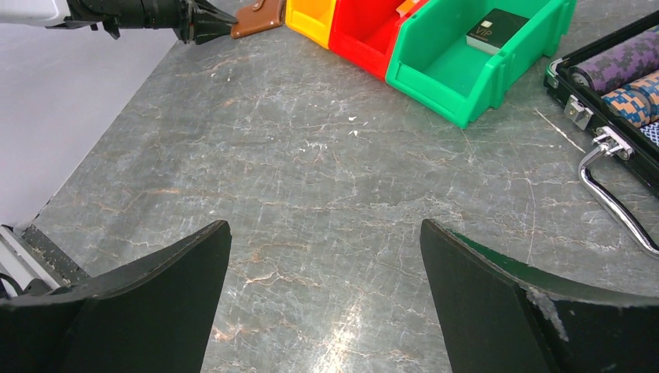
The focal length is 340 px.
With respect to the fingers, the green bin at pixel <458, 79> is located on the right.
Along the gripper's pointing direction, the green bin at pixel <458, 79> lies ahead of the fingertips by 11 in.
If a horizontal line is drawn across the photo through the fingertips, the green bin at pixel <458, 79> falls above it.
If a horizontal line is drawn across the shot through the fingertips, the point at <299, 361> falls below it.
